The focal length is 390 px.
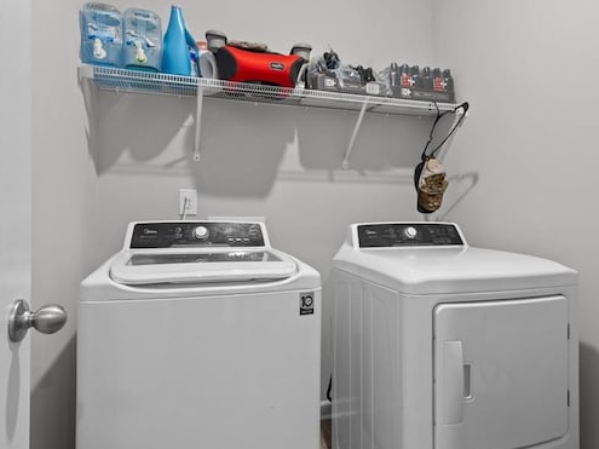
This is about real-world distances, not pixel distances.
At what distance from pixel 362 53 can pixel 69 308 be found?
190 cm

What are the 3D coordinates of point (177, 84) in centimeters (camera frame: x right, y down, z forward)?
(-52, -60, 170)

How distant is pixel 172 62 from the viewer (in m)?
1.68

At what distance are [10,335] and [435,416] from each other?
1096 millimetres

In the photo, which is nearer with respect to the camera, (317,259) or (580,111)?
(580,111)

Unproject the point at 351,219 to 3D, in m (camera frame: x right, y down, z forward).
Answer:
(0.29, -0.03, 2.18)

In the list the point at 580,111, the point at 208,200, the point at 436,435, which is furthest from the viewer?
the point at 208,200

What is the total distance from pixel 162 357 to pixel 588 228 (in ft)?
4.98

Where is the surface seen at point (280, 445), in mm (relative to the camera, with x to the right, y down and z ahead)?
(-58, 680, 1200)

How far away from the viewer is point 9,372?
0.60 meters

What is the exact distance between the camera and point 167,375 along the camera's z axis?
1.12 meters

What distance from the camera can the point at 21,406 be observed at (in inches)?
25.8

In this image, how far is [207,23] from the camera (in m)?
1.99

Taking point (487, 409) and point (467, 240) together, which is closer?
point (487, 409)

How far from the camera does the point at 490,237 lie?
1.88 m

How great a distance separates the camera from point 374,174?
7.29 feet

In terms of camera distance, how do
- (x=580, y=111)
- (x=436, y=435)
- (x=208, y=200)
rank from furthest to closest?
(x=208, y=200)
(x=580, y=111)
(x=436, y=435)

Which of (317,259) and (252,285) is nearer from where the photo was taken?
(252,285)

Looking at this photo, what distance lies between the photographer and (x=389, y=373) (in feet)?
4.13

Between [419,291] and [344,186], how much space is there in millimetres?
1090

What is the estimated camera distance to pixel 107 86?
1784 mm

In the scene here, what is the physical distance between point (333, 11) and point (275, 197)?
3.55ft

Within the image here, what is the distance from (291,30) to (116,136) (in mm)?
1043
